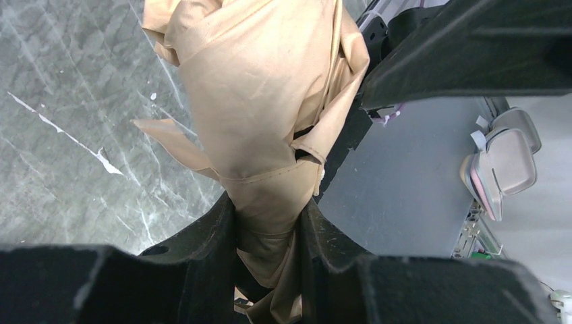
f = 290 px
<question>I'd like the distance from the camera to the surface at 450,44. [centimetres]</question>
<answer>Around 8.6 cm.</answer>
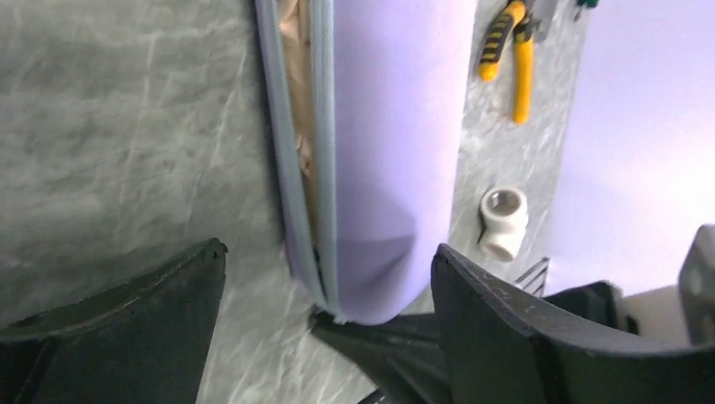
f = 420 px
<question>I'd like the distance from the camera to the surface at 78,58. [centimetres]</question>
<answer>Around 10.3 cm.</answer>
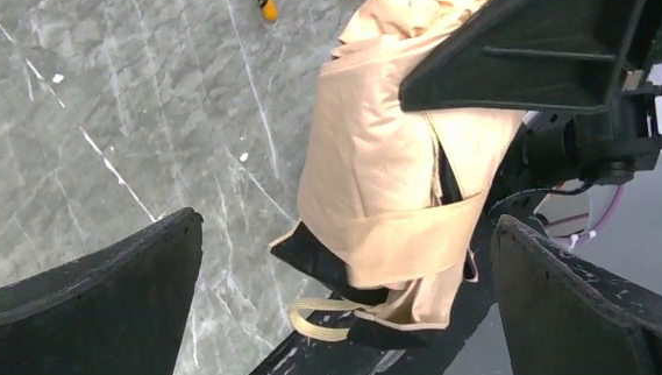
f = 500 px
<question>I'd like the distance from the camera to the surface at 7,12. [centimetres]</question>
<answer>Around 36.0 cm.</answer>
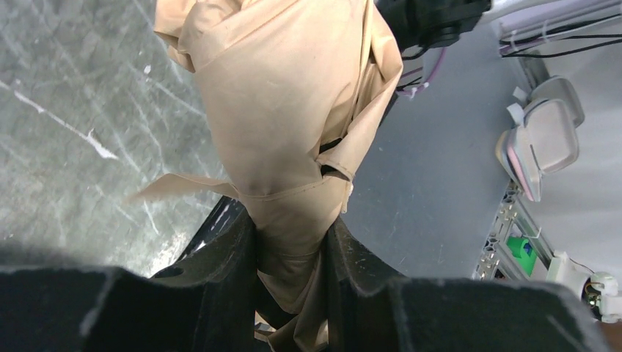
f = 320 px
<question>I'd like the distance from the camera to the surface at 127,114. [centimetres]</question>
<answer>Around 29.5 cm.</answer>
